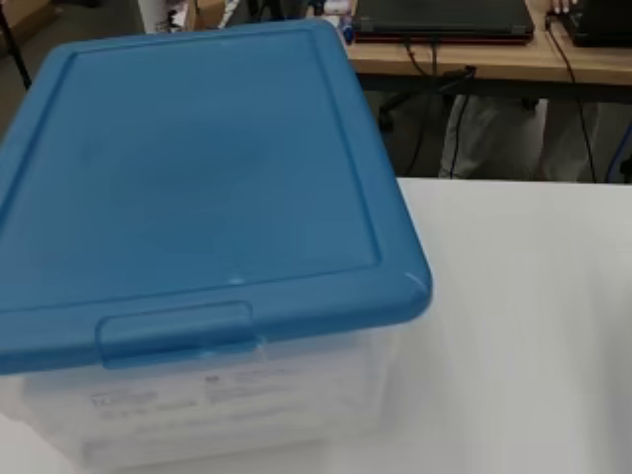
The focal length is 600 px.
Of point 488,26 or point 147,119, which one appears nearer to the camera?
point 147,119

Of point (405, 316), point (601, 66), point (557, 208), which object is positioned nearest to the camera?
point (405, 316)

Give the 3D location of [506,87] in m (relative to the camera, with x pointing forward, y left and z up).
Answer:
(1.181, -0.367, 0.292)

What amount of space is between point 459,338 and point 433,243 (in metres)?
0.13

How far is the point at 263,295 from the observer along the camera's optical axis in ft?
1.17

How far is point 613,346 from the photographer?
571mm

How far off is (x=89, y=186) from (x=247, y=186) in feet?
0.41

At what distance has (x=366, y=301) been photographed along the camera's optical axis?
0.35 m

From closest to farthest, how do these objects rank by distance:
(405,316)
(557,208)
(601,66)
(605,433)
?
(405,316), (605,433), (557,208), (601,66)

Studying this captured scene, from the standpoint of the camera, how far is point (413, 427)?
0.51m

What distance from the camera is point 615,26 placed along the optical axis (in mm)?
1163

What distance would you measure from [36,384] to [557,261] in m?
0.52

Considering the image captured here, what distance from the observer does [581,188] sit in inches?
29.15

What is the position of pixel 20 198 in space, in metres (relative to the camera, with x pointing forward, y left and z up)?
(0.461, 0.227, 0.029)

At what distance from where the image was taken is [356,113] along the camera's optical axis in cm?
51.5

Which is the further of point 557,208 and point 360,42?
point 360,42

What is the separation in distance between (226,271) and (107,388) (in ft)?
0.35

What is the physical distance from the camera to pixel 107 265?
1.324 ft

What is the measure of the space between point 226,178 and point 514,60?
34.55 inches

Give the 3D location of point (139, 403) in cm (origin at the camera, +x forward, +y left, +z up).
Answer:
(40.7, 12.1, -11.3)

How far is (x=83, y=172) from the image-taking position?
1.581 feet

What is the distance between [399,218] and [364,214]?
0.100ft

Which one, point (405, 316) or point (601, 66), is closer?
point (405, 316)
